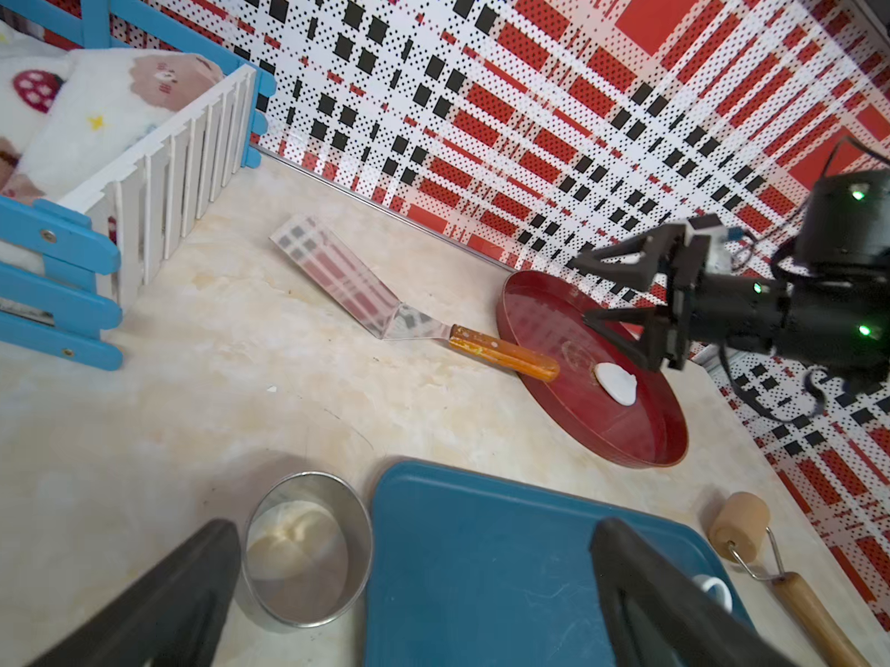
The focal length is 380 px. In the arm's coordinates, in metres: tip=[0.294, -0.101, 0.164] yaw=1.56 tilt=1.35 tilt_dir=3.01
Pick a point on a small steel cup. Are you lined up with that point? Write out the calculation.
Small steel cup: at (306, 557)
Going straight down, the gripper lands at: (268, 658)
Offset right in the image ≈ 0.010 m
Offset up in the image ≈ 0.044 m
Image right, in the arm's axes = (cos(yaw), sin(yaw)) = (cos(1.56), sin(1.56)) = (0.011, 1.000)
Image up, in the arm's axes = (-sin(yaw), cos(yaw)) = (-1.000, 0.011)
Move = offset right · image right + offset up · image up = 0.010 · (0.011, 1.000) + 0.044 · (-1.000, 0.011) = (-0.044, 0.010) m
Goal = tip + move = (0.294, -0.101) + (-0.044, 0.010) = (0.250, -0.091) m
Distance to move = √((-0.044)² + 0.010²) = 0.045 m
Lined up (within 0.02 m)? 0.045 ≥ 0.02, so no
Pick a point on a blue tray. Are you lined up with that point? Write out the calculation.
Blue tray: at (480, 587)
Going straight down, the gripper lands at: (268, 658)
Offset right in the image ≈ 0.128 m
Offset up in the image ≈ 0.043 m
Image right, in the arm's axes = (cos(yaw), sin(yaw)) = (cos(1.56), sin(1.56)) = (0.011, 1.000)
Image up, in the arm's axes = (-sin(yaw), cos(yaw)) = (-1.000, 0.011)
Move = offset right · image right + offset up · image up = 0.128 · (0.011, 1.000) + 0.043 · (-1.000, 0.011) = (-0.042, 0.128) m
Goal = tip + move = (0.294, -0.101) + (-0.042, 0.128) = (0.252, 0.027) m
Distance to move = √((-0.042)² + 0.128²) = 0.135 m
Lined up (within 0.02 m)? 0.135 ≥ 0.02, so no
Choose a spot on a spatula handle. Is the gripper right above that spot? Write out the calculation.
Spatula handle: at (469, 341)
Going straight down, the gripper lands at: (268, 658)
Offset right in the image ≈ 0.136 m
Offset up in the image ≈ 0.253 m
Image right, in the arm's axes = (cos(yaw), sin(yaw)) = (cos(1.56), sin(1.56)) = (0.011, 1.000)
Image up, in the arm's axes = (-sin(yaw), cos(yaw)) = (-1.000, 0.011)
Move = offset right · image right + offset up · image up = 0.136 · (0.011, 1.000) + 0.253 · (-1.000, 0.011) = (-0.252, 0.139) m
Goal = tip + move = (0.294, -0.101) + (-0.252, 0.139) = (0.042, 0.038) m
Distance to move = √((-0.252)² + 0.139²) = 0.288 m
Lined up (within 0.02 m)? 0.288 ≥ 0.02, so no
